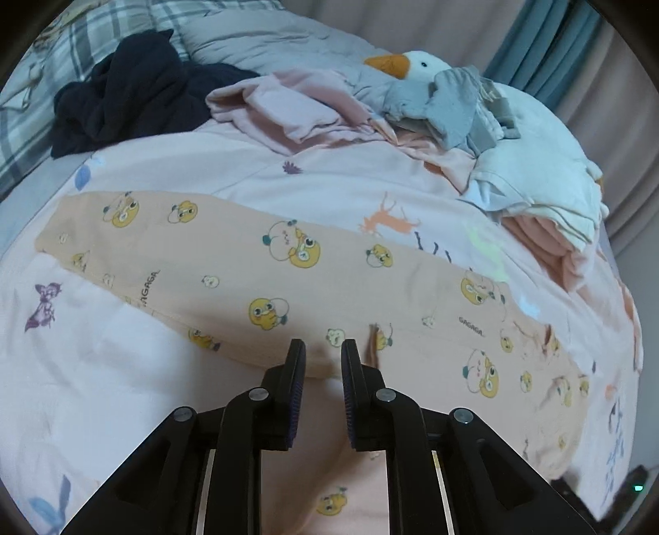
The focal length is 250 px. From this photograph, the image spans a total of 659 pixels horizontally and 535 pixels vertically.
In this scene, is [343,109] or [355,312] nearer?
[355,312]

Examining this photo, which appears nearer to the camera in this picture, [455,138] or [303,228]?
[303,228]

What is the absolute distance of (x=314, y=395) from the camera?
0.149 meters

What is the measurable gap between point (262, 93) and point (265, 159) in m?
0.094

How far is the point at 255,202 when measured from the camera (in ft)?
0.696

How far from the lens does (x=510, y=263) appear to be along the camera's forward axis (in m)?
0.287

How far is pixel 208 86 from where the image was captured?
25.5 centimetres

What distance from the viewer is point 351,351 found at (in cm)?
10.9

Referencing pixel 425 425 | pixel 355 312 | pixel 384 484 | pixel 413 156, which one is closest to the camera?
pixel 425 425

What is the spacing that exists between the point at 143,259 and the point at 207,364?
9.8 centimetres

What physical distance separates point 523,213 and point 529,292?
4.75 inches

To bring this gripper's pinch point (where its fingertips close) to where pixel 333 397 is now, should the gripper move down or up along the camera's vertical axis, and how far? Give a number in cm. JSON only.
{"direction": "down", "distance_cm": 3.9}

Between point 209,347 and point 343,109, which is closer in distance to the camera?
point 209,347

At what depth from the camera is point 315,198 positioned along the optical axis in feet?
0.769

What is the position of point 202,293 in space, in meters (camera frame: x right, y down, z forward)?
(-0.087, 0.008, 0.160)

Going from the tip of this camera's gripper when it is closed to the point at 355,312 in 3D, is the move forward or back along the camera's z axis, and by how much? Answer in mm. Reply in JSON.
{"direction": "forward", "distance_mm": 57}

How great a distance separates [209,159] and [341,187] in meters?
0.148

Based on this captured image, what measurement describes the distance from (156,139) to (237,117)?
0.109 meters

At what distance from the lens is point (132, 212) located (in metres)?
0.173

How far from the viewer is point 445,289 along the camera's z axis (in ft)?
0.735

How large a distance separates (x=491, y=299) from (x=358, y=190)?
188 mm

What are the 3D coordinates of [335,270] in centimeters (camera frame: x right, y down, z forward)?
(0.5, -0.9, 20.2)

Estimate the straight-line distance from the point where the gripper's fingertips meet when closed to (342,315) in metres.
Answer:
0.056

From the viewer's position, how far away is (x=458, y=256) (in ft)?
0.852

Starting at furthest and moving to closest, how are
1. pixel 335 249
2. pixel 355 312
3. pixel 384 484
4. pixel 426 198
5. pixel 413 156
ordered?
pixel 413 156 > pixel 426 198 > pixel 335 249 > pixel 355 312 > pixel 384 484

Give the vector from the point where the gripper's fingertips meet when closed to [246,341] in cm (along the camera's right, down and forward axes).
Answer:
(-5.2, 0.3, 2.2)

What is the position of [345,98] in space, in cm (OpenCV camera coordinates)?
(2.2, -24.4, 27.3)
